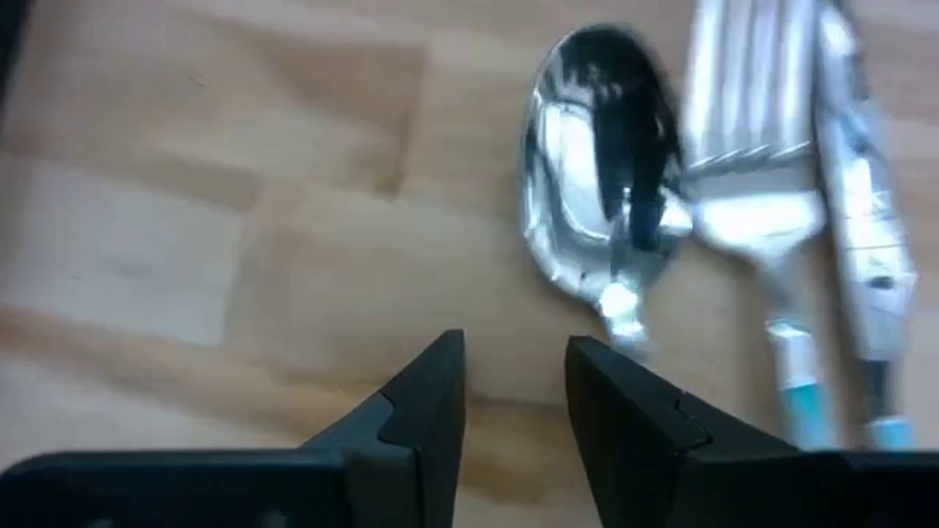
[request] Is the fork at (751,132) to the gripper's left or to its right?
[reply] Right.
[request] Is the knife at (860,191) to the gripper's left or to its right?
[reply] Right.
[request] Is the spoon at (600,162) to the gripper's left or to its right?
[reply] Right.
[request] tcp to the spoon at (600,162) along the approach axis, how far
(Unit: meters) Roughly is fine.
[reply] Roughly 0.01 meters.
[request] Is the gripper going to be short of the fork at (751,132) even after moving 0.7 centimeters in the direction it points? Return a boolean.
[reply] True
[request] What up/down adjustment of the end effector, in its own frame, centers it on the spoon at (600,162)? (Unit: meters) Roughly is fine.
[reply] Up by 0.04 meters.
